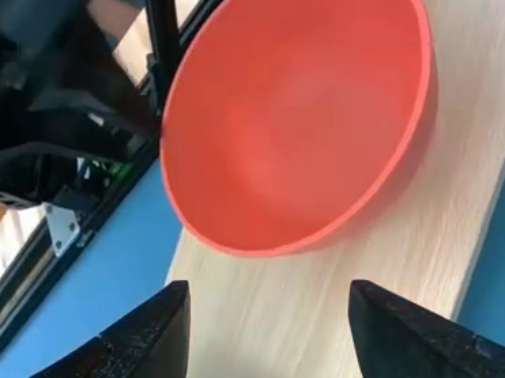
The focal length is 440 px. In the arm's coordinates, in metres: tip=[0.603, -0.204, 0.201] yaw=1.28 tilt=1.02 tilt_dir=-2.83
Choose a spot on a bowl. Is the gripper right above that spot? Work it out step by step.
Bowl: at (302, 102)
Where the gripper would land: (450, 354)
Error right in the picture ≈ -0.037 m
Error up in the picture ≈ 0.134 m
Picture right, in the arm's axes = (cos(yaw), sin(yaw)) = (cos(1.28), sin(1.28)) = (0.287, 0.958)
Picture up, in the arm's axes = (-sin(yaw), cos(yaw)) = (-0.958, 0.287)
Move = error right × picture right + error up × picture up = -0.037 × (0.287, 0.958) + 0.134 × (-0.958, 0.287) = (-0.139, 0.003) m
Goal = tip + move = (0.603, -0.204) + (-0.139, 0.003) = (0.464, -0.201) m
Length of the move = √((-0.139)² + 0.003²) = 0.139 m
Lined up (within 0.02 m)? 0.139 ≥ 0.02, so no
